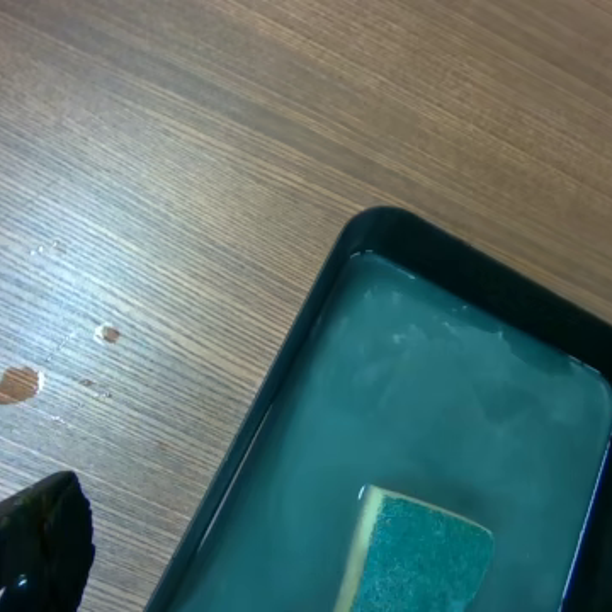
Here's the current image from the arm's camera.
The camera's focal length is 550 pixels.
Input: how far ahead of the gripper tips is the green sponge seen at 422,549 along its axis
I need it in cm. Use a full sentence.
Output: For the fingertips to be even with the green sponge seen at 422,549, the arm must advance 9.1 cm.
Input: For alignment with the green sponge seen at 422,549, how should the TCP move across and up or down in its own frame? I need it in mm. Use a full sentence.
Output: The sideways and vertical offset from the gripper's axis to the green sponge seen at 422,549 is 25 mm right and 120 mm down.
